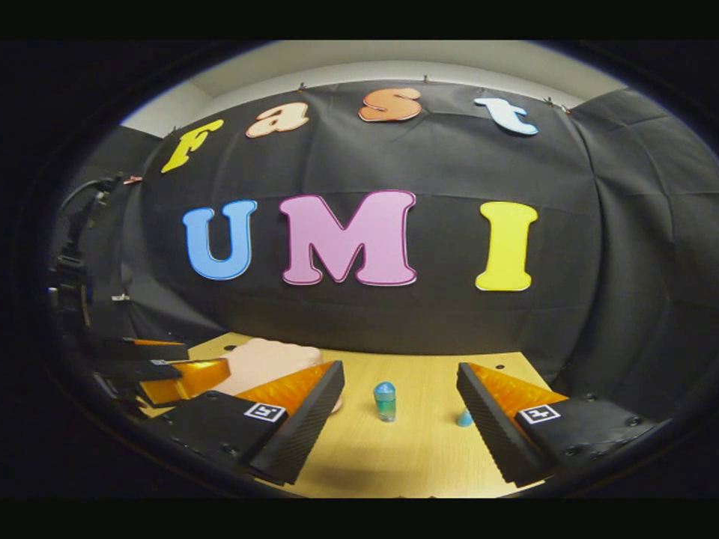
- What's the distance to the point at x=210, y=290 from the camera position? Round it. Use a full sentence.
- The point at x=210, y=290 is at a depth of 29 inches.
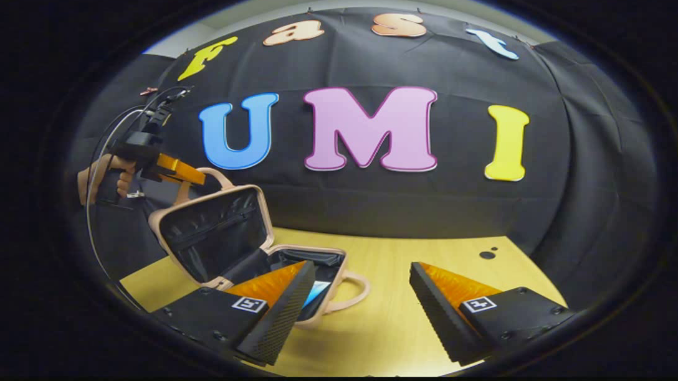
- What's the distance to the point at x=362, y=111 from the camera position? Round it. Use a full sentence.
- The point at x=362, y=111 is at a depth of 20 inches.
